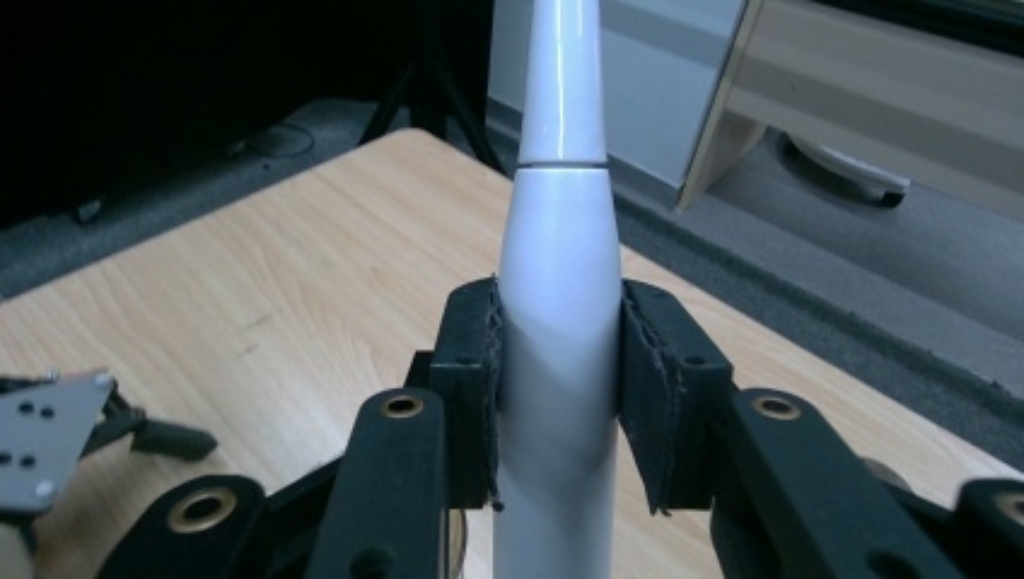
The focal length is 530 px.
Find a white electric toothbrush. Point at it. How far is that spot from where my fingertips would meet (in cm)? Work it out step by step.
Where the fingertips would meet: pixel (552, 319), depth ~ 11.2 cm
White electric toothbrush: pixel (559, 278), depth ~ 8.9 cm
Forward = object depth - fingertip depth = 8.9 - 11.2 = -2.3 cm
Right of the fingertips ~ -0.1 cm
Down from the fingertips ~ -0.8 cm
Straight-line distance = sqrt(forward**2 + right**2 + down**2) = sqrt((-2.3)**2 + (-0.1)**2 + (-0.8)**2) = 2.4 cm
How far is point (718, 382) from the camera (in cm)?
7.2
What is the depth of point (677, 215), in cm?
149.3
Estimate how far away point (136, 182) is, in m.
1.33
